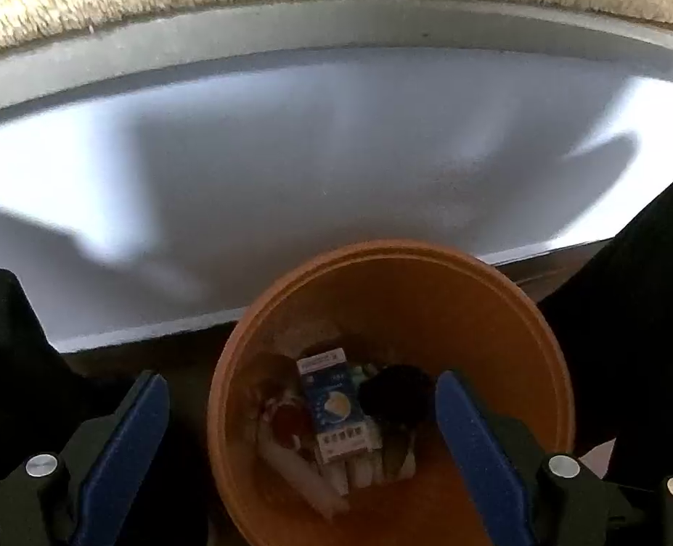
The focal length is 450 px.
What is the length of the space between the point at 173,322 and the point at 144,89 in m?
0.292

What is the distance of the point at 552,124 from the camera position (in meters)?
0.254

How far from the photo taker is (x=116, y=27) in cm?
10.0

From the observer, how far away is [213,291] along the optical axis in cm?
36.5

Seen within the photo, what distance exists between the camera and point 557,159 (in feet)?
1.006

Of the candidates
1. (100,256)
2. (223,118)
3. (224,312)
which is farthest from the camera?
(224,312)

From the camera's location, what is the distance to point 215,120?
18.0 cm

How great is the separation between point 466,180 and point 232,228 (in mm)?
164

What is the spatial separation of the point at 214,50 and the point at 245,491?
0.795 feet

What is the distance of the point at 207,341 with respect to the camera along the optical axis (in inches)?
17.79

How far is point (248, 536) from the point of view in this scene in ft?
0.686

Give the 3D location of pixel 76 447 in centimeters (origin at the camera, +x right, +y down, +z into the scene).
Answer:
(-5.2, 3.6, 7.4)

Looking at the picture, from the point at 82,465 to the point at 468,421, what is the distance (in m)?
0.081

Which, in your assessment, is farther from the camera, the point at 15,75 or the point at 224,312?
the point at 224,312

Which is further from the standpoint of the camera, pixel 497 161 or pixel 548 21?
pixel 497 161

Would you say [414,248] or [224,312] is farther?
[224,312]

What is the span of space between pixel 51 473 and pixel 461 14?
0.570 ft

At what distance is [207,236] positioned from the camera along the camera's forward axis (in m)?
0.279

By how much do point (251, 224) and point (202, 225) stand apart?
0.032 meters

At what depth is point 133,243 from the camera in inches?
10.17

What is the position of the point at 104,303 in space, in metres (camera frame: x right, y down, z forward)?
(-0.188, 0.025, 0.327)

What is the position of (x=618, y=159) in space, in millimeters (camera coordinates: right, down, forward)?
(256, -100, 336)

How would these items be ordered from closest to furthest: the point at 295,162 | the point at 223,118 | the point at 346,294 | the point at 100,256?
the point at 223,118, the point at 295,162, the point at 100,256, the point at 346,294
